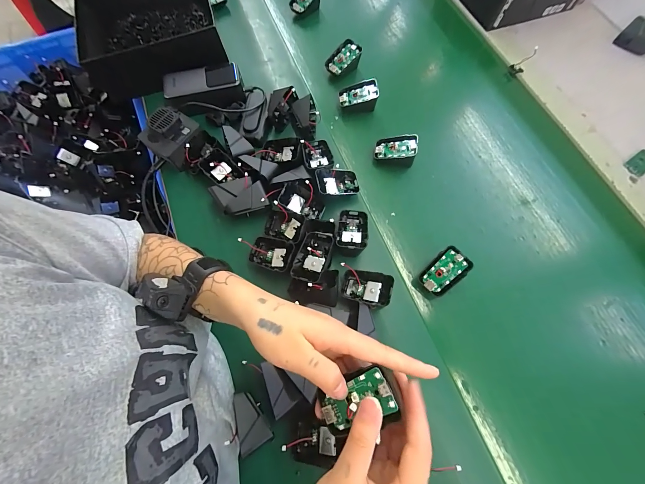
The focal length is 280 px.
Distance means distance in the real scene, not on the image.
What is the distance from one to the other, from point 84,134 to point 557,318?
891 millimetres

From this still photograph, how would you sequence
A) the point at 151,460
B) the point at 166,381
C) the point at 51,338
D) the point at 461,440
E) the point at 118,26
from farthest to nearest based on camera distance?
the point at 118,26 → the point at 461,440 → the point at 166,381 → the point at 151,460 → the point at 51,338

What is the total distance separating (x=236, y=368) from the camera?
375mm

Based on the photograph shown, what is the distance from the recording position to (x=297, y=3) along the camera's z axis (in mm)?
597

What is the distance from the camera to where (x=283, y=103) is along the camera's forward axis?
486mm

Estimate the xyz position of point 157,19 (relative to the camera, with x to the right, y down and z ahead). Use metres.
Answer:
(-0.329, -0.443, 0.557)

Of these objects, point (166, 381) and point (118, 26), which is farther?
point (118, 26)

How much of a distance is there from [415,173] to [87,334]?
0.468 metres

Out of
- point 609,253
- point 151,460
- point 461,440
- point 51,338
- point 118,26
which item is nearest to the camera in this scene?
point 51,338

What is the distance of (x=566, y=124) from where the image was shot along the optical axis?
0.528 metres

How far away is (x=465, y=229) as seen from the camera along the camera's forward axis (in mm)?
452

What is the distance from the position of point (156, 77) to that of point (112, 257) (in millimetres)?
417

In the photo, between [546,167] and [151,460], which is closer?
[151,460]

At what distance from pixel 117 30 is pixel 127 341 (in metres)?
0.650

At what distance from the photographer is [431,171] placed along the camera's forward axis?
0.486 meters

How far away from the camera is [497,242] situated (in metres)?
0.444

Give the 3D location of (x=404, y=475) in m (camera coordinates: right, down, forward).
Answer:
(0.057, 0.161, 0.194)

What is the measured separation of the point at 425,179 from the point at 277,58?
1.256 feet

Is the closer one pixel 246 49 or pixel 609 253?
pixel 609 253

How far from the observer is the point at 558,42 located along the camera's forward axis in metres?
0.600

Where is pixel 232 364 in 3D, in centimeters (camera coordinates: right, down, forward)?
(-12.1, 16.4, 37.6)

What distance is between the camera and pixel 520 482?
0.337m

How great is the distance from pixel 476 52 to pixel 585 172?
36.6 cm
